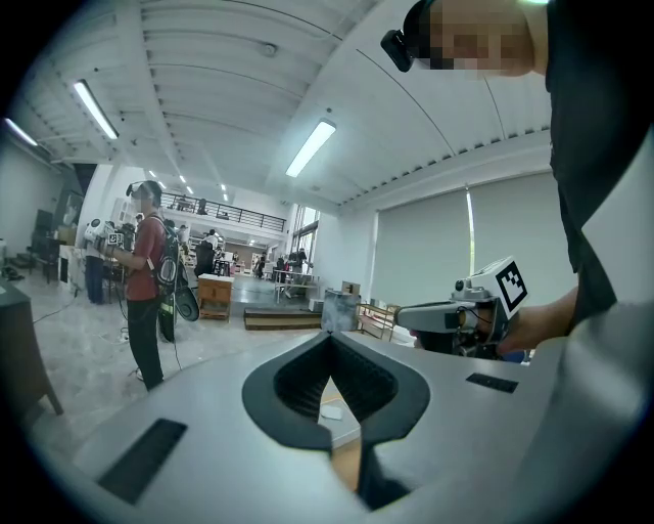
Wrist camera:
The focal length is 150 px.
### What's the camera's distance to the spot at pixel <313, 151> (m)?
1.661 m.

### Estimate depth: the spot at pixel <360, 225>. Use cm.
329.4 cm.

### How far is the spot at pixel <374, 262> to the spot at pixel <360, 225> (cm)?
87.5 cm.

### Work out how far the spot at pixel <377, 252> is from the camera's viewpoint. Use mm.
2982 mm.

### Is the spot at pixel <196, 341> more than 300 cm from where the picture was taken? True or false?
False.

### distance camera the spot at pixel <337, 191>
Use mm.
3257 mm.

